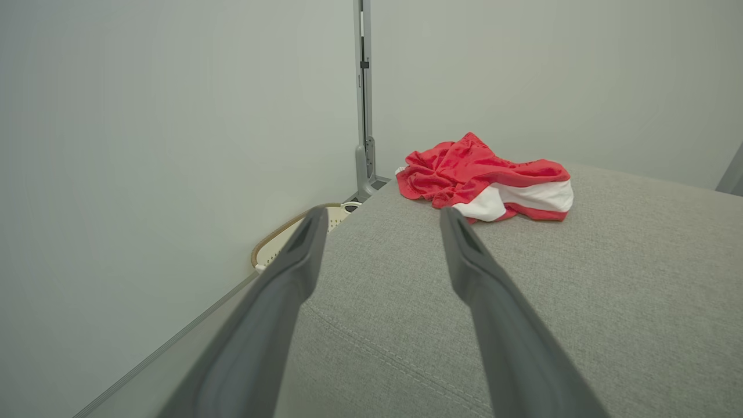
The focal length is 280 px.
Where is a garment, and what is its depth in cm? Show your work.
Location: (455, 175)
Opposite edges: (409, 155), (567, 211)
Span in the image = √((567 − 409)² + (211 − 155)²) = 168 px
Real span ≈ 23.3 cm
Depth = focal length × real span / span in the image = 280 × 23.3 / 168 = 38.8 cm
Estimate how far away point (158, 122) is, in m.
0.430
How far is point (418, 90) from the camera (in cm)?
89.5
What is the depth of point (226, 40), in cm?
49.1
